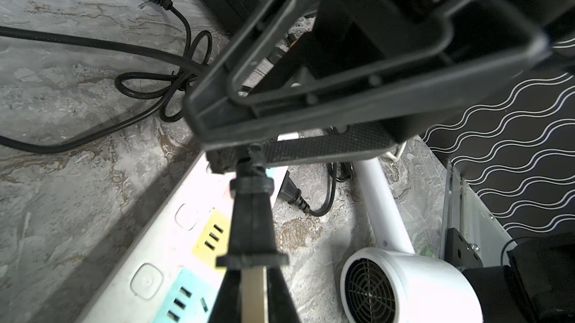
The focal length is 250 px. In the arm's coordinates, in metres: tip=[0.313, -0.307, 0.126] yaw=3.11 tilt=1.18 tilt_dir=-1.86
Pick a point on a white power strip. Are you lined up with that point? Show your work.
White power strip: pixel (145, 316)
Going straight down, the gripper lands at: (186, 287)
Offset right in the image ≈ -0.021 m
Offset up in the image ≈ -0.014 m
Image right, in the arm's axes = (cos(yaw), sin(yaw)) = (cos(3.11), sin(3.11)) = (-1.000, 0.032)
Image up, in the arm's axes = (-sin(yaw), cos(yaw)) = (-0.032, -1.000)
Move = offset right × image right + offset up × image up = -0.021 × (-1.000, 0.032) + (-0.014) × (-0.032, -1.000) = (0.021, 0.013) m
Target = tip + move = (0.313, -0.307) + (0.021, 0.013) = (0.334, -0.294) m
Distance to move = √(0.021² + 0.013²) = 0.025 m
Lined up (within 0.02 m)? 0.025 ≥ 0.02, so no
